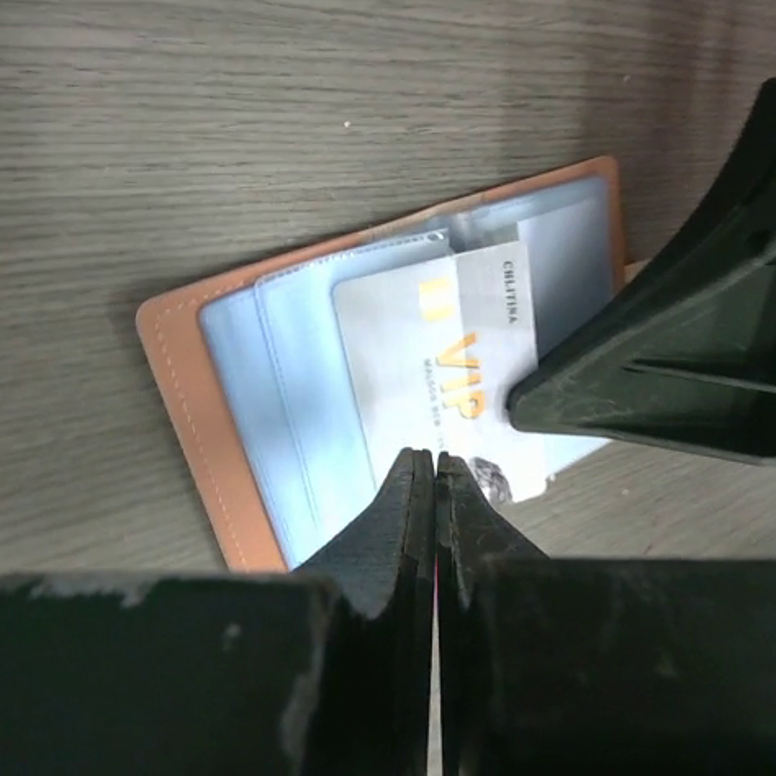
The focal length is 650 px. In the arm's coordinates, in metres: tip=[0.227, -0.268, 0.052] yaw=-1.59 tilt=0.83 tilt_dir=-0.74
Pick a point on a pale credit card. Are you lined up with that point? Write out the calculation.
Pale credit card: at (439, 333)
Where the gripper would land if lowered vertically: (357, 423)
Offset right in the image ≈ 0.026 m
Offset up in the image ≈ 0.022 m
Image right, in the arm's axes = (cos(yaw), sin(yaw)) = (cos(-1.59), sin(-1.59)) = (-0.019, -1.000)
Image up, in the arm's axes = (-sin(yaw), cos(yaw)) = (1.000, -0.019)
Move = offset right · image right + offset up · image up = 0.026 · (-0.019, -1.000) + 0.022 · (1.000, -0.019) = (0.022, -0.026) m
New position = tip + move = (0.227, -0.268) + (0.022, -0.026) = (0.249, -0.294) m
Length of the move = √(0.022² + (-0.026)²) = 0.034 m
Lined up (within 0.02 m)? 0.034 ≥ 0.02, so no
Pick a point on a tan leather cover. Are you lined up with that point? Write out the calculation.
Tan leather cover: at (167, 318)
Where the gripper would land if lowered vertically: (357, 423)
Offset right in the image ≈ -0.045 m
Offset up in the image ≈ 0.033 m
Image right, in the arm's axes = (cos(yaw), sin(yaw)) = (cos(-1.59), sin(-1.59)) = (-0.019, -1.000)
Image up, in the arm's axes = (-sin(yaw), cos(yaw)) = (1.000, -0.019)
Move = offset right · image right + offset up · image up = -0.045 · (-0.019, -1.000) + 0.033 · (1.000, -0.019) = (0.034, 0.044) m
New position = tip + move = (0.227, -0.268) + (0.034, 0.044) = (0.261, -0.224) m
Length of the move = √(0.034² + 0.044²) = 0.056 m
Lined up (within 0.02 m)? 0.056 ≥ 0.02, so no
